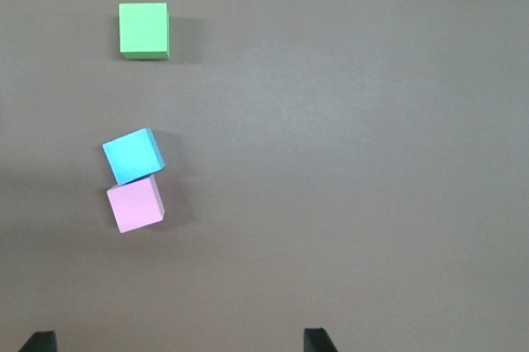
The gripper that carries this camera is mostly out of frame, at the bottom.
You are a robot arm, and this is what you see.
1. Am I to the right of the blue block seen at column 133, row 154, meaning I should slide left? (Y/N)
Y.
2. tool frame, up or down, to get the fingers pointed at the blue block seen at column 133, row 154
Up.
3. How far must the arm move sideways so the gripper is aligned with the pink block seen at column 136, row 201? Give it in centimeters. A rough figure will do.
8 cm to the left.
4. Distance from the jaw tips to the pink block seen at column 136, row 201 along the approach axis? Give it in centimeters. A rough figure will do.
39 cm.
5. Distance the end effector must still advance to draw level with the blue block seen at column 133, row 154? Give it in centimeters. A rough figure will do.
39 cm.
